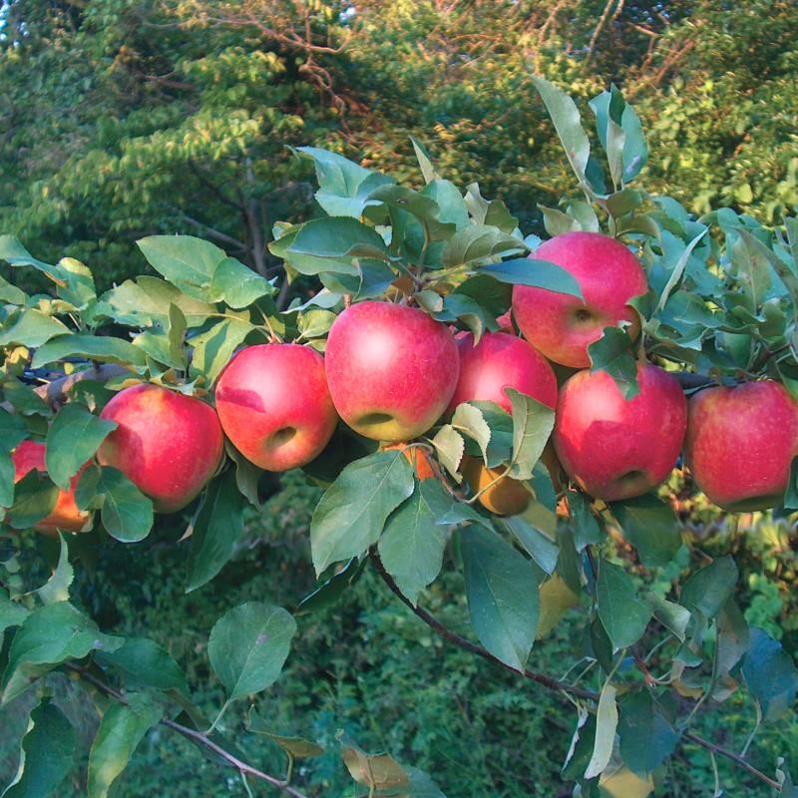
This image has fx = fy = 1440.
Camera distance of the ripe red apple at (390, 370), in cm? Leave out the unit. 76
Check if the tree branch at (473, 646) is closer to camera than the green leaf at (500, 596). no
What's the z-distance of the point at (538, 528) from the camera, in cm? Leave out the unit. 80
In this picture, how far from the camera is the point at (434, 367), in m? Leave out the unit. 0.77
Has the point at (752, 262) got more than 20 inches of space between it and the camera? yes
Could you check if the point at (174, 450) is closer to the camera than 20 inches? no
